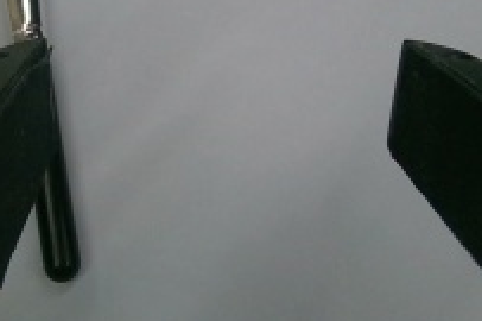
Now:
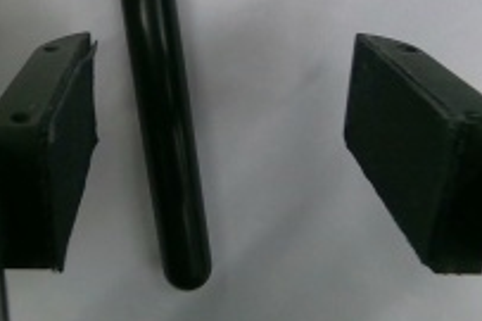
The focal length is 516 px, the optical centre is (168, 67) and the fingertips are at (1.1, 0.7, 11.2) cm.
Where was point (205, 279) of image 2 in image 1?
[77, 270]
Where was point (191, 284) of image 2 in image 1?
[63, 275]
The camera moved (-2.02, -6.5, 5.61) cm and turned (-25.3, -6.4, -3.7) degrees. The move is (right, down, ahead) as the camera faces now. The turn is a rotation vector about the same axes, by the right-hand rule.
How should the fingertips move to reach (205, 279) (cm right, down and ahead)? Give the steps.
Match in image 1: (77, 270)
Lens distortion: small
Without the rotation = (77, 270) rotated by (25.3, 6.4, 3.7) degrees = (136, 28)
Shift in y = 28 − 279 = -251 px
Pixels from centre = 28 − 67 = -39 px
Depth = (focal length × move down − pixels from centre × move ahead) / shift = (516 × (-6.5) − (-39) × 5.61) / (-251) = (-3354 − (-218.79)) / (-251) = -3135.21 / (-251) = 12.5 cm
Right of the camera = (x − centre x) × depth / focal length = (205 − 168) × 12.5 / 516 = 0.9 cm
Down from the camera = (y − centre y) × depth / focal length = (279 − 67) × 12.5 / 516 = 5.1 cm
From the fingertips = (right, down, depth) − fingertips = (0.9, 5.1, 12.5) − (1.1, 0.7, 11.2) = (-0.2, 4.4, 1.3) cm
Between the fingers? no
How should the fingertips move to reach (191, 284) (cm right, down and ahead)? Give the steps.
Match in image 1: (63, 275)
Lens distortion: small
Without the rotation = (63, 275) rotated by (25.3, 6.4, 3.7) degrees = (123, 31)
Shift in y = 31 − 284 = -253 px
Pixels from centre = 31 − 67 = -36 px
Depth = (focal length × move down − pixels from centre × move ahead) / shift = (516 × (-6.5) − (-36) × 5.61) / (-253) = (-3354 − (-201.96)) / (-253) = -3152.04 / (-253) = 12.5 cm
Right of the camera = (x − centre x) × depth / focal length = (191 − 168) × 12.5 / 516 = 0.6 cm
Down from the camera = (y − centre y) × depth / focal length = (284 − 67) × 12.5 / 516 = 5.3 cm
From the fingertips = (right, down, depth) − fingertips = (0.6, 5.3, 12.5) − (1.1, 0.7, 11.2) = (-0.5, 4.6, 1.3) cm
Between the fingers? no
